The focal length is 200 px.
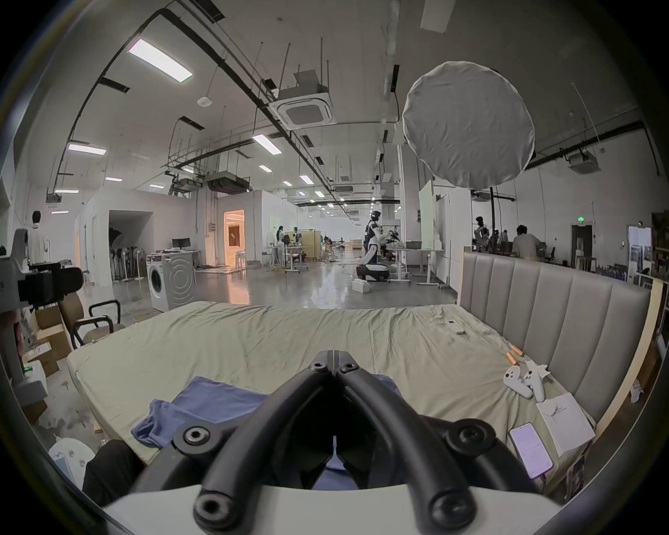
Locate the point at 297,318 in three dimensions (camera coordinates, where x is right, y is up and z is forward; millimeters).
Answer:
(-204, -284, 1072)

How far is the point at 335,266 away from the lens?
6.522m

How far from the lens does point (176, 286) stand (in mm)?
2235

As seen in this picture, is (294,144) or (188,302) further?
(294,144)

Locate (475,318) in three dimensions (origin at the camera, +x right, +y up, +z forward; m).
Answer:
(0.756, -0.274, 0.877)

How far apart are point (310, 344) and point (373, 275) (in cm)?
350.5

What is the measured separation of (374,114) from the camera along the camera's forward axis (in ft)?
16.768

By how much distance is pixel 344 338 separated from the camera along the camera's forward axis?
84.2 cm

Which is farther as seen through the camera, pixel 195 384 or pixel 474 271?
pixel 474 271

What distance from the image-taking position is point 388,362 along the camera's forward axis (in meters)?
0.637

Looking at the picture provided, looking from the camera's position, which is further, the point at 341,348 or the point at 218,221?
the point at 218,221

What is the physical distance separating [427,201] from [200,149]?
8450mm

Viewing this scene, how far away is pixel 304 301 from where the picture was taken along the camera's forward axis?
3.102m

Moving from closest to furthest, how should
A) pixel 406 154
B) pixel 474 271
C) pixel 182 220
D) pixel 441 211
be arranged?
pixel 474 271
pixel 441 211
pixel 406 154
pixel 182 220

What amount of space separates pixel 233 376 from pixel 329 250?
7.095 m

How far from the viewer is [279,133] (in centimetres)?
419.8

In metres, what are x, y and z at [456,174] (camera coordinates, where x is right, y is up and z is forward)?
(0.809, 0.619, 1.076)

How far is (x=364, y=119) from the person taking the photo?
5439 millimetres

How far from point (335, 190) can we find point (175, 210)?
6.499m

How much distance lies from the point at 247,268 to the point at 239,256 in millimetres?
492

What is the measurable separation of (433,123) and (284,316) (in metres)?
1.471

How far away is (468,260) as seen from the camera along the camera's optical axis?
1021 millimetres

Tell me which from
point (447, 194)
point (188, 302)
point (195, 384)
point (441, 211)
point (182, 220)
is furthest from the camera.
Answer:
point (182, 220)
